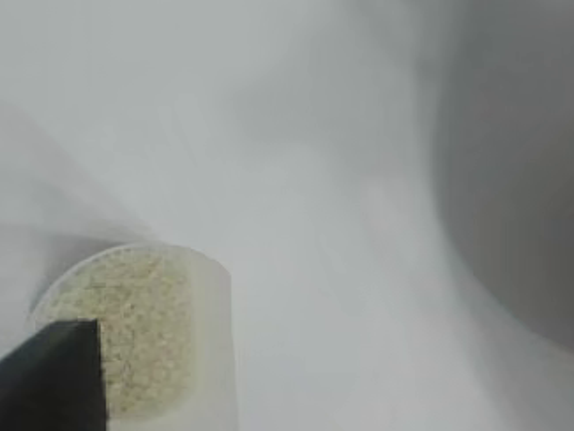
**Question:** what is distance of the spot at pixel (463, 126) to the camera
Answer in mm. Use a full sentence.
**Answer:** From where the picture was taken, the spot at pixel (463, 126) is about 385 millimeters away.

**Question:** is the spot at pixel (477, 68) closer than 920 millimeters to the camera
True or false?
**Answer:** true

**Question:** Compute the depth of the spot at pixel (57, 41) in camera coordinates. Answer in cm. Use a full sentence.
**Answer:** The spot at pixel (57, 41) lies at roughly 35.2 centimeters from the camera.

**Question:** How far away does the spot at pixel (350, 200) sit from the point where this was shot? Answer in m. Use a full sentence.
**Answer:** The z-distance from the camera to the spot at pixel (350, 200) is 0.376 meters.

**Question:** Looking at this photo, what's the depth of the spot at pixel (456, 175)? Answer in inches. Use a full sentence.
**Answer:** Looking through the camera, the spot at pixel (456, 175) is about 15.2 inches away.

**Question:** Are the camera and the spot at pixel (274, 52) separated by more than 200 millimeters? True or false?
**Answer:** true

